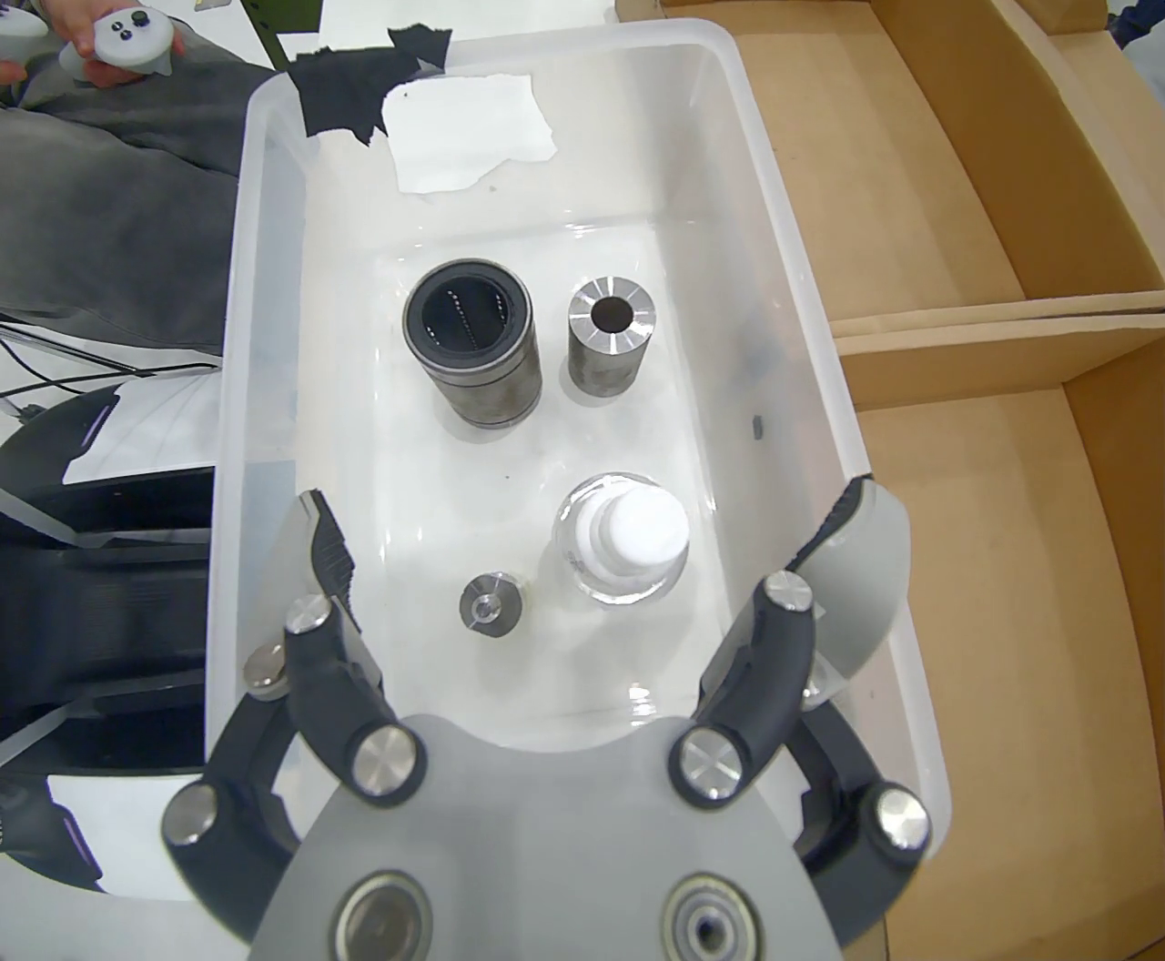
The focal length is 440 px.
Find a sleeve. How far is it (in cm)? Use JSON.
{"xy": [608, 343], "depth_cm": 18.8}
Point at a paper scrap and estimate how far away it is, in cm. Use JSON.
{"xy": [462, 126], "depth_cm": 19.4}
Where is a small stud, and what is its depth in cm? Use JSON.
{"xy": [492, 604], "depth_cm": 16.6}
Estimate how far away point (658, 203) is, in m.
0.249
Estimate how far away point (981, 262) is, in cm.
24.6
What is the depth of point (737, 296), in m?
0.180
